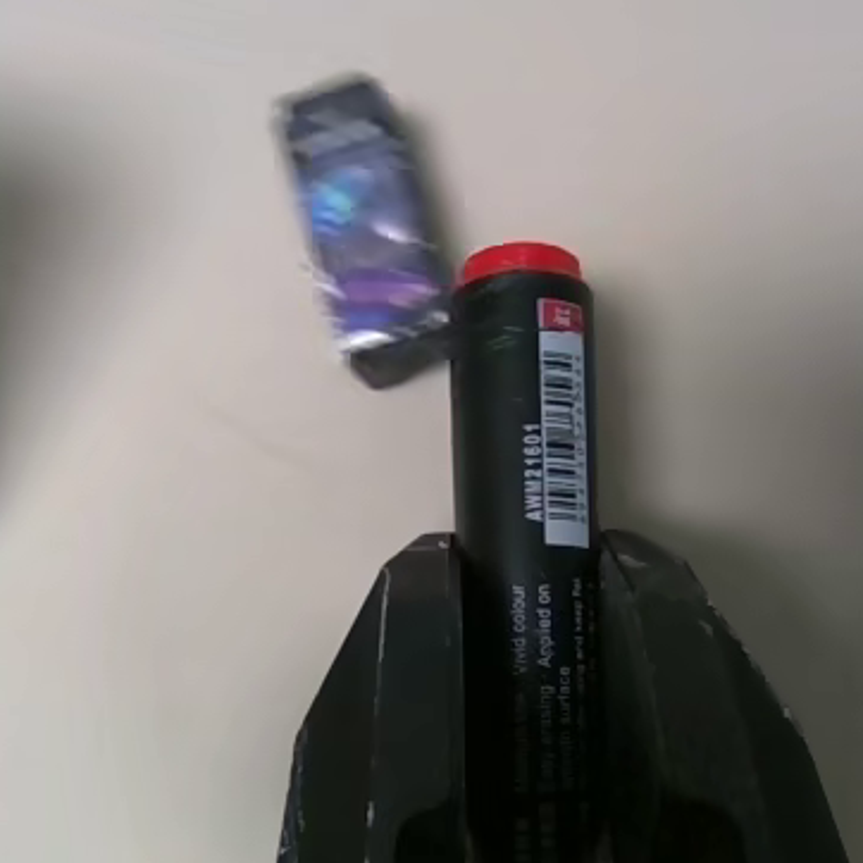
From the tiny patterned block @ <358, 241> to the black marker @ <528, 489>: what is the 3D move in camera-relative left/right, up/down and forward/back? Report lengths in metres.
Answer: 0.023 meters right, 0.036 meters down, 0.020 meters back
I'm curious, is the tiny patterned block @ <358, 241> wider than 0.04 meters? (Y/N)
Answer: N
